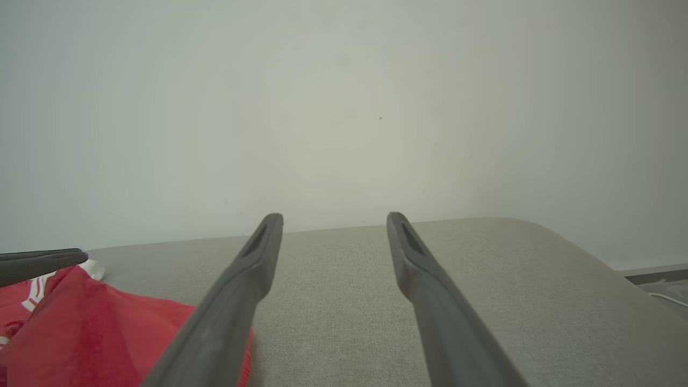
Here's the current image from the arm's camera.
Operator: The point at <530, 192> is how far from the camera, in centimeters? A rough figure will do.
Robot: 57 centimeters.
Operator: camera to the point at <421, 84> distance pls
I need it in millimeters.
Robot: 529 millimeters.
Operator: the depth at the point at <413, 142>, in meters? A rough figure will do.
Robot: 0.56 meters.
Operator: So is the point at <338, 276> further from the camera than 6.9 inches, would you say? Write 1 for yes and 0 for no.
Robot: 1
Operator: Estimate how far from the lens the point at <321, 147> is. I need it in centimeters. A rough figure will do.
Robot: 58 centimeters.
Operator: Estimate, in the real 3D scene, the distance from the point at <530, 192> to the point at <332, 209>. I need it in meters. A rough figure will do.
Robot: 0.43 meters.
